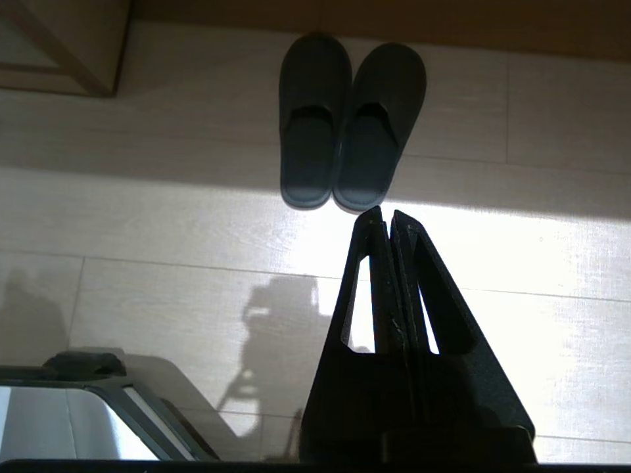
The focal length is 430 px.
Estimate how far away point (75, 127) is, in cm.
64.2
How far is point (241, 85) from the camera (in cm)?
65.8
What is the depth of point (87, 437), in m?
0.341
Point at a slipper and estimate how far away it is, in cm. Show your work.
Pixel: (316, 73)
Edges: (292, 205), (323, 35)
Size in the image = sqrt((323 - 292)^2 + (205 - 35)^2) = 173 px
Real size ≈ 26.6 cm
Distance from the camera = focal length * real size / size in the image = 430 * 26.6 / 173 = 66.1 cm
